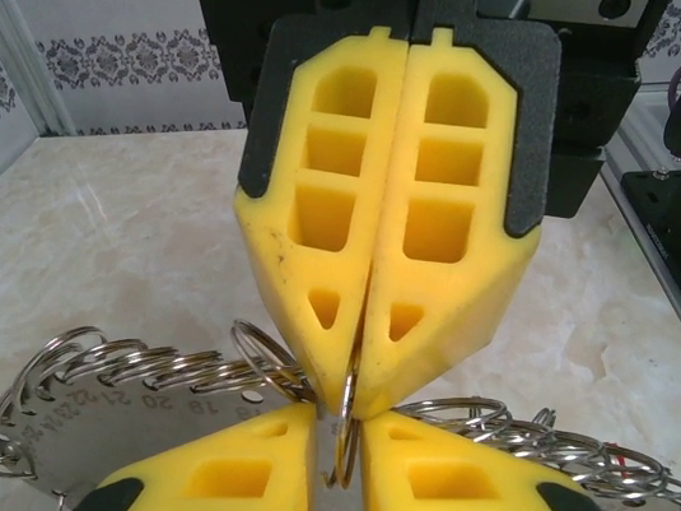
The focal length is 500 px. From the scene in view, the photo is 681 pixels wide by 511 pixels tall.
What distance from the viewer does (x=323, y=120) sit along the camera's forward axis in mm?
86

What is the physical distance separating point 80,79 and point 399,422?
79.5 cm

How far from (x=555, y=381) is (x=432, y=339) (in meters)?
0.302

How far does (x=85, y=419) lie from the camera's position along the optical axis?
0.121m

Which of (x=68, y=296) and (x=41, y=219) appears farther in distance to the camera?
(x=41, y=219)

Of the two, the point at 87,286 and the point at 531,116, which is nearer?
the point at 531,116

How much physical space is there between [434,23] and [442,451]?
0.073 m

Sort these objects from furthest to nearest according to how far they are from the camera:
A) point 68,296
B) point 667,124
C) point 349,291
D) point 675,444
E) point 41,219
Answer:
point 41,219 → point 68,296 → point 667,124 → point 675,444 → point 349,291

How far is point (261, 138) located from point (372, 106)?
2.1 cm

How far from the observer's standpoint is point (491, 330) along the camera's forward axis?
96 mm

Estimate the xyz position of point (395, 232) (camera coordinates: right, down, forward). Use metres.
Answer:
(0.009, -0.004, 0.080)

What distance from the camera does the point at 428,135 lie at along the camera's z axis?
84 millimetres

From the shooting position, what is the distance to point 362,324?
0.080 metres

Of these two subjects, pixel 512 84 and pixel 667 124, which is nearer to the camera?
pixel 512 84

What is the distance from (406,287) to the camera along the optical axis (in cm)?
7.8

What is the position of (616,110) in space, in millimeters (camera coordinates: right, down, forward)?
(65, -34, 118)

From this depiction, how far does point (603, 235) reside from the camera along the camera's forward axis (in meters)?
0.442

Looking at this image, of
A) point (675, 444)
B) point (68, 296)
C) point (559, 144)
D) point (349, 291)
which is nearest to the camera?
point (349, 291)

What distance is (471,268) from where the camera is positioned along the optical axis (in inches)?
3.06

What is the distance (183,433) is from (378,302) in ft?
0.227

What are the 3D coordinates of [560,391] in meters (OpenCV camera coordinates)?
(0.146, 0.090, 0.333)

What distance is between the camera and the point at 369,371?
0.248ft

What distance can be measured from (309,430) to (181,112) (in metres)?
0.733
